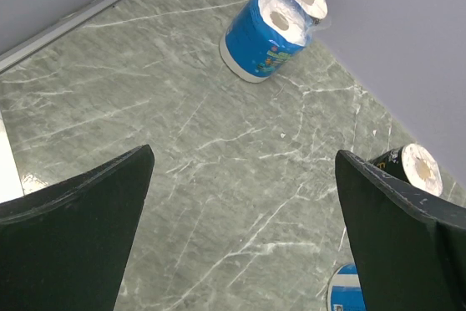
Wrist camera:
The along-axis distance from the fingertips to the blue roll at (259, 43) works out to 31 cm.
